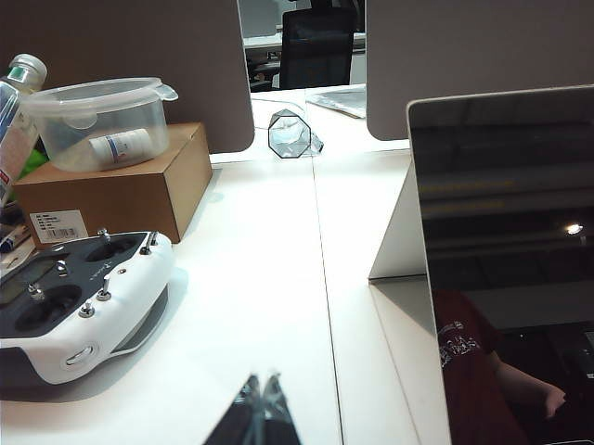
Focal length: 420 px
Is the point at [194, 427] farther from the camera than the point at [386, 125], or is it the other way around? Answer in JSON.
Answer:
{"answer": "point at [386, 125]"}
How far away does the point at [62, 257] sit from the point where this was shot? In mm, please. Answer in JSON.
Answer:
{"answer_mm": 397}
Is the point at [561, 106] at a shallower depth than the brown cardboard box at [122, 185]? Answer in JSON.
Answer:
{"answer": true}
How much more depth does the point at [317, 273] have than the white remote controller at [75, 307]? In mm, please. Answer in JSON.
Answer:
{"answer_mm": 118}
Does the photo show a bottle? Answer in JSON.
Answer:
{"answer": true}
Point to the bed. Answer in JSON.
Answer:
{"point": null}
